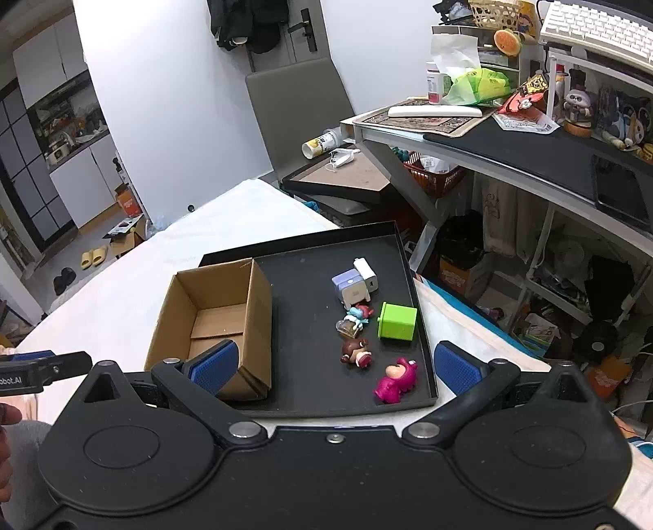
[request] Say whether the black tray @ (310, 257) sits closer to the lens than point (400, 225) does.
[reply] Yes.
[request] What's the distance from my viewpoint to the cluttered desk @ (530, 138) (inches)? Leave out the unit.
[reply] 14.7
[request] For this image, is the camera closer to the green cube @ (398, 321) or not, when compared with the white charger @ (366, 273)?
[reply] Yes.
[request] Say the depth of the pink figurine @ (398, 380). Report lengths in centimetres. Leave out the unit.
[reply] 36.6
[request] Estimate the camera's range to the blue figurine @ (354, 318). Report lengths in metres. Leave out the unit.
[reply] 0.458
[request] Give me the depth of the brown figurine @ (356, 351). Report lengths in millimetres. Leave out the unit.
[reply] 412
